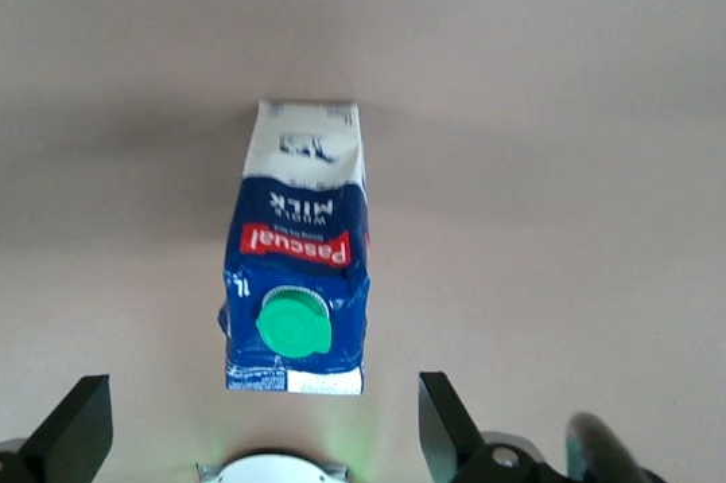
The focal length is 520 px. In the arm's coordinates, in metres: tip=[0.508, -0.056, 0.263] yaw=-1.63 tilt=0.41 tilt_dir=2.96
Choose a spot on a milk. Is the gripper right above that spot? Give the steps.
Milk: pixel (297, 269)
Spot straight below the gripper: (298, 94)
Offset right in the picture ≈ 0.006 m
Offset up in the picture ≈ -0.024 m
Picture right, in the arm's axes = (cos(yaw), sin(yaw)) = (cos(-1.63), sin(-1.63)) = (-0.059, -0.998)
Picture up, in the arm's axes = (-sin(yaw), cos(yaw)) = (0.998, -0.059)
Move = offset right · picture right + offset up · picture up = 0.006 · (-0.059, -0.998) + (-0.024) · (0.998, -0.059) = (-0.024, -0.005) m
Target = tip + move = (0.508, -0.056) + (-0.024, -0.005) = (0.484, -0.061) m
Distance to move = √((-0.024)² + (-0.005)²) = 0.025 m
Lined up (within 0.02 m)? 0.025 ≥ 0.02, so no
